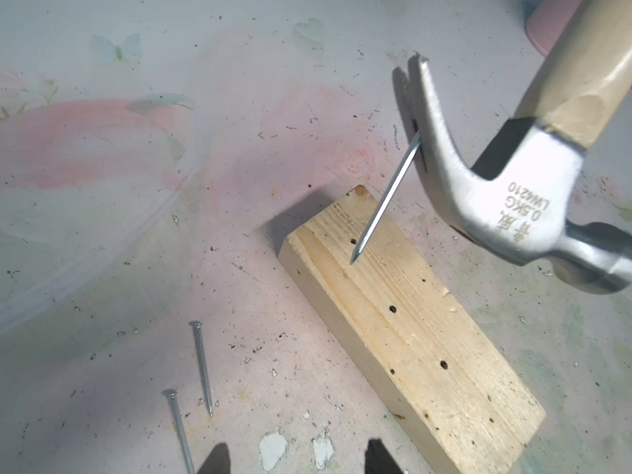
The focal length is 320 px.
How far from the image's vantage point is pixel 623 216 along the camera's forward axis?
38.0cm

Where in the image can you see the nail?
(386, 194)

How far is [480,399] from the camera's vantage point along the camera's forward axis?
0.209 meters

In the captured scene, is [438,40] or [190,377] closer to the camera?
[190,377]

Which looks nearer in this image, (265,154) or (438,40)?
(265,154)

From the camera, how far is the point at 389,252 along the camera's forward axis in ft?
0.763

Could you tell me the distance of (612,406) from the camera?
0.282 meters

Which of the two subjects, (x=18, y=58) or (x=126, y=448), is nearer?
(x=126, y=448)

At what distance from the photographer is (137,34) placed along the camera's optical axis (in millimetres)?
298

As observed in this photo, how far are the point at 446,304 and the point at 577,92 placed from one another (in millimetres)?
140

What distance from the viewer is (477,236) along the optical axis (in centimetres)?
13.2

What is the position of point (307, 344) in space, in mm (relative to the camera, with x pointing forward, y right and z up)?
(231, -7, -77)

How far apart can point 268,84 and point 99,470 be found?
316mm

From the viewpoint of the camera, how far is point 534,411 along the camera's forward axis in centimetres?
21.6

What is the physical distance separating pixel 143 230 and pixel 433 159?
0.206 m

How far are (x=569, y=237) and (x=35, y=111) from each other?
0.358 m

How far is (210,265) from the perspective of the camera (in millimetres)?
234

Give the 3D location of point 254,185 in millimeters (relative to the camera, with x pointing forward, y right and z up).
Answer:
(271, -54, 40)
